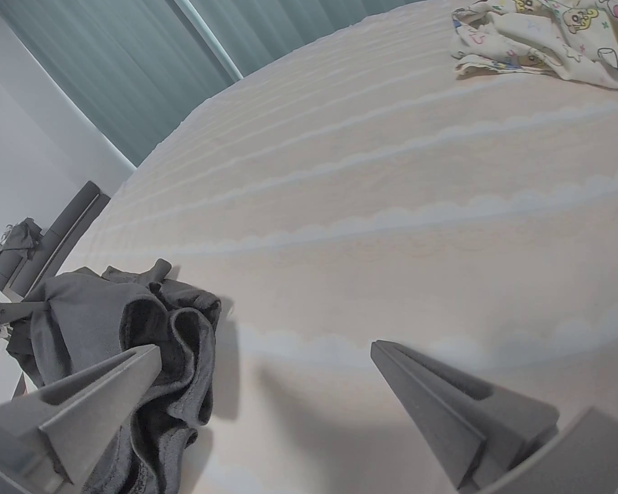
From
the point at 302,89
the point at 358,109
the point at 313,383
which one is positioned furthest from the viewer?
the point at 302,89

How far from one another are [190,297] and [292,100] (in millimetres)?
384

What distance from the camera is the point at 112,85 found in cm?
119.0

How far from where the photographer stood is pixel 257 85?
0.654 meters

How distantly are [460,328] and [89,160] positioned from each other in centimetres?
261.3

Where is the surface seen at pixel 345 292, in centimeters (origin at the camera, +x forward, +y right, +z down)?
(13.3, 2.1, 2.5)

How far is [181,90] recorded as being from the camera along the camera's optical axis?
1.311m

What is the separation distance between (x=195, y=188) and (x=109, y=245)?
260mm

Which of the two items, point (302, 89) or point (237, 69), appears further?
point (237, 69)

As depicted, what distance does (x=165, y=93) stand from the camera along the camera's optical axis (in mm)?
1312

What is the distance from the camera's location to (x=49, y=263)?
3.689 feet

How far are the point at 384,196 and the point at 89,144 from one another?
8.510ft

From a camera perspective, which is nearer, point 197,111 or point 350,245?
point 350,245

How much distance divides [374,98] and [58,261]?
2.269m

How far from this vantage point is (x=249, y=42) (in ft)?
3.463

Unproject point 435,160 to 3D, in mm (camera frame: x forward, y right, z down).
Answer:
(160, 95, -61)

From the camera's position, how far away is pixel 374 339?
11.3 cm

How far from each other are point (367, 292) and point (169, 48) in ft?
6.063

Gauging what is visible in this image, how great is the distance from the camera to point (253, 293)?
0.158 metres

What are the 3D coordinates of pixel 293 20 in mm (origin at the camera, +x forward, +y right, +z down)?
(951, -19, -1229)

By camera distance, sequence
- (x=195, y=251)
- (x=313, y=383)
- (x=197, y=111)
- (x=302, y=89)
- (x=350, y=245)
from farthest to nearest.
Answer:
1. (x=197, y=111)
2. (x=302, y=89)
3. (x=195, y=251)
4. (x=350, y=245)
5. (x=313, y=383)

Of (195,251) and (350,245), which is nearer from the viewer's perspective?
(350,245)

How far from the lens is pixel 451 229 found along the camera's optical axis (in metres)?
0.127
